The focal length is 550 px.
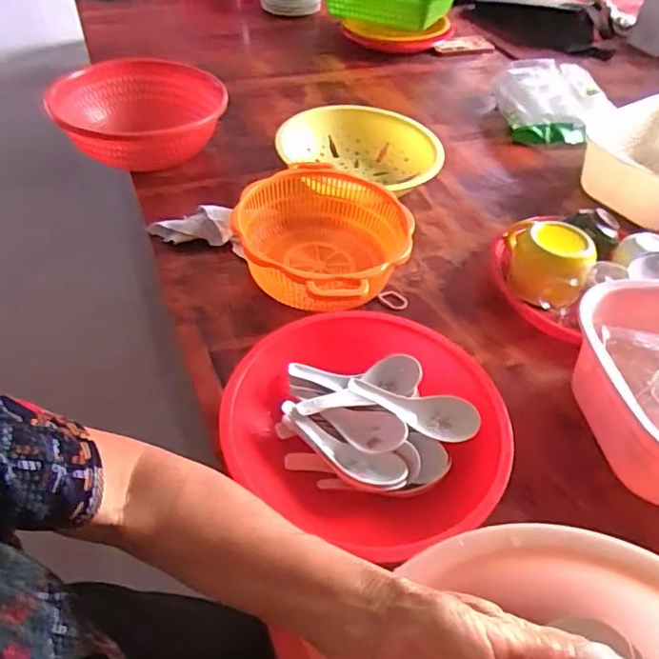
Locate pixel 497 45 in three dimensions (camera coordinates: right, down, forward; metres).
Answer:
(0.411, -0.695, 1.348)

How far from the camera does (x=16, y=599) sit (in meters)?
0.29

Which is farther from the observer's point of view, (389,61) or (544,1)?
(544,1)

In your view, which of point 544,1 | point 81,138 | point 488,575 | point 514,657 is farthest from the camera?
point 544,1

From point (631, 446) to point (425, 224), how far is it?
443 mm

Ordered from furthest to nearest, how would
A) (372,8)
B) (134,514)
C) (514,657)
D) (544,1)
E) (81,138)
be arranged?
(544,1) → (372,8) → (81,138) → (134,514) → (514,657)

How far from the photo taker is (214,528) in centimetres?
33.8

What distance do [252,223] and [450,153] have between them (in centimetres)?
42.8

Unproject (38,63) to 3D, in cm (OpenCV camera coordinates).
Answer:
(-127.0, -116.2, 240.6)

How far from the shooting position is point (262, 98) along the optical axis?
3.518 feet

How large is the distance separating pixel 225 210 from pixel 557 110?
0.68 meters

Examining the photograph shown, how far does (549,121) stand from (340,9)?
1.903 feet

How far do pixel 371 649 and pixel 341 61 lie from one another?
121.3 centimetres

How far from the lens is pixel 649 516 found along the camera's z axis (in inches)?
20.40

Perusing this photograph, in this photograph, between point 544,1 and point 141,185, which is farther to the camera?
point 544,1

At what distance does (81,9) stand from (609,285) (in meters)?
1.40

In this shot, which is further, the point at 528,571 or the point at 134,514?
the point at 528,571

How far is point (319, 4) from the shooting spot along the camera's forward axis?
1397 mm

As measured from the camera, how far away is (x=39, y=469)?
29.5cm

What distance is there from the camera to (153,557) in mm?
347

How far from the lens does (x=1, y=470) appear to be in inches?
10.86

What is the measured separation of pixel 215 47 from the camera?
1277 mm

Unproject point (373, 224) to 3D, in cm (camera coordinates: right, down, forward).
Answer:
(6.3, -15.0, 78.6)
